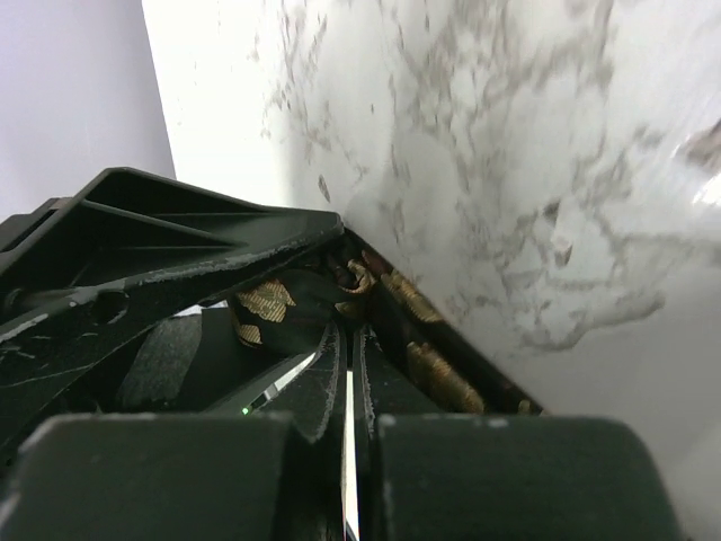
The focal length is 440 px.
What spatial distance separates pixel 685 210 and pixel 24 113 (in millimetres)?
546

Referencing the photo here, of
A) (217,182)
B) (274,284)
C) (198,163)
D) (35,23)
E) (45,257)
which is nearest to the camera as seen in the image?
(45,257)

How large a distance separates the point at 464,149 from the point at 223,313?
119 millimetres

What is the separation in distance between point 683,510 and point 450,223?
0.239 feet

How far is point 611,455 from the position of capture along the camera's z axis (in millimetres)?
32

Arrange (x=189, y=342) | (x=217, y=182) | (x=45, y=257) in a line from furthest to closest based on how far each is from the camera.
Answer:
(x=217, y=182) > (x=189, y=342) > (x=45, y=257)

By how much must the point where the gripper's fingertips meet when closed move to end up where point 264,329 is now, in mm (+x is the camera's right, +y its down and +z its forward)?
(-30, -1, 1)

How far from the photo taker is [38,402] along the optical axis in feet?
0.317

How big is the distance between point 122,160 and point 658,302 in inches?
21.85

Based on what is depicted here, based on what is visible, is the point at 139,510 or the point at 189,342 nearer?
the point at 139,510

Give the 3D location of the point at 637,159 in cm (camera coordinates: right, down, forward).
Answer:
(4.3, -1.7, 6.8)

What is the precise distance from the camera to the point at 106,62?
0.439 metres

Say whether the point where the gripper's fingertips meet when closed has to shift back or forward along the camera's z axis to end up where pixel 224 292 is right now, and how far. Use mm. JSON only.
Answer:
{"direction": "back", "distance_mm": 18}

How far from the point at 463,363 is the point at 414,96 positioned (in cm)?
7.0

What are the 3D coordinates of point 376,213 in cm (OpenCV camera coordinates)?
(0.6, -1.8, 14.0)

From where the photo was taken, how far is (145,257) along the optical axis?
135 millimetres

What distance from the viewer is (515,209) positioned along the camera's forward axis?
0.092 meters

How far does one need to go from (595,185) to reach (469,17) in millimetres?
43

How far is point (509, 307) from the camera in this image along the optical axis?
10.1 centimetres

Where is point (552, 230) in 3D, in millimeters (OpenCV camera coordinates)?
(38, -8, 85)

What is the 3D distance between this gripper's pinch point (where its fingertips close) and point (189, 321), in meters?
0.070

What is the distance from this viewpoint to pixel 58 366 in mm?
98

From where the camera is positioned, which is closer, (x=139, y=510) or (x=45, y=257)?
(x=139, y=510)

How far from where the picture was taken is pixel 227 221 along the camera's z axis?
0.504 ft

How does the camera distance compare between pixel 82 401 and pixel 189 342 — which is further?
pixel 189 342

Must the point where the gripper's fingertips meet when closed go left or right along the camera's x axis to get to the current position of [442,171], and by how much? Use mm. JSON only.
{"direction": "right", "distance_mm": 22}

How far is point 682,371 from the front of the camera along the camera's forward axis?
0.233 feet
